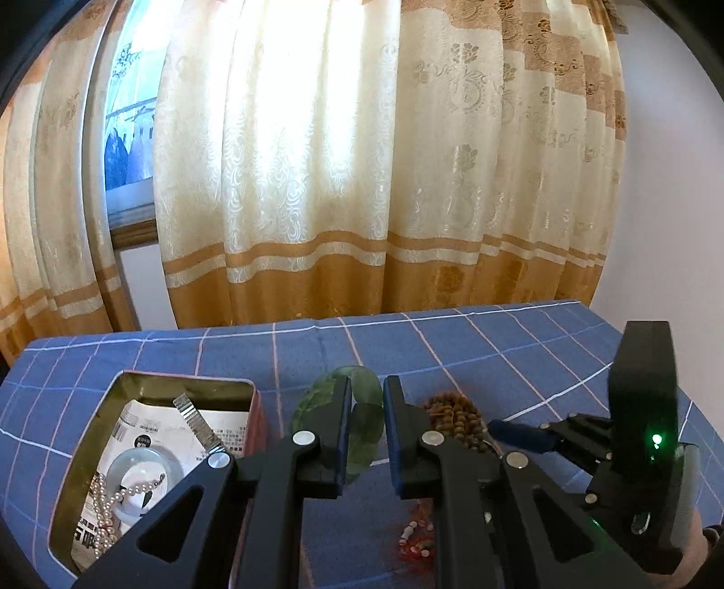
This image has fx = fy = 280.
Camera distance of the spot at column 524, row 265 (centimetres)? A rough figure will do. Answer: Its depth is about 91 cm.
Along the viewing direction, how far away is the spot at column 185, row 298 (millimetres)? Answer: Somewhere near 566 mm.
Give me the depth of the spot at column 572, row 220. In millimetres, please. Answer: The depth is 852 mm.
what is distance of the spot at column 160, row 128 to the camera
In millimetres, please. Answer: That's 357 mm.
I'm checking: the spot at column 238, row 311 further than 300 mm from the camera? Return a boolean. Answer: True
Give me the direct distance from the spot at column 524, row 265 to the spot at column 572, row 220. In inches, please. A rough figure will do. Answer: Around 13 in, point to point.
